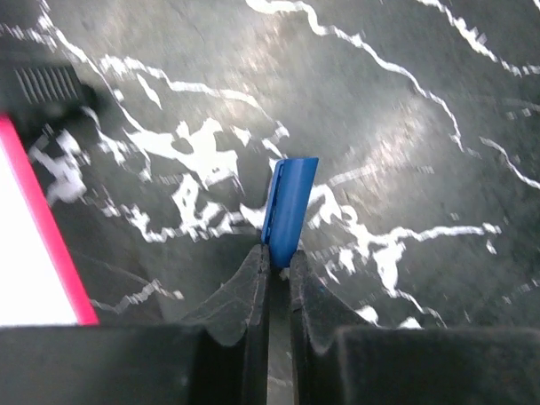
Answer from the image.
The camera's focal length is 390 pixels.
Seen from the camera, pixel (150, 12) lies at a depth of 0.139 m.
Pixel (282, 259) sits 0.141 m from the camera.
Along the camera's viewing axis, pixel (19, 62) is 0.140 m out.
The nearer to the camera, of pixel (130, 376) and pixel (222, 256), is pixel (130, 376).
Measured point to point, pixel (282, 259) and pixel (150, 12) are 0.100 m apart.
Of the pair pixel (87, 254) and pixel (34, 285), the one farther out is pixel (87, 254).
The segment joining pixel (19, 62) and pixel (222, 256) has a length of 0.101 m.
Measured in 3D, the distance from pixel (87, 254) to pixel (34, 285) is 0.033 m.
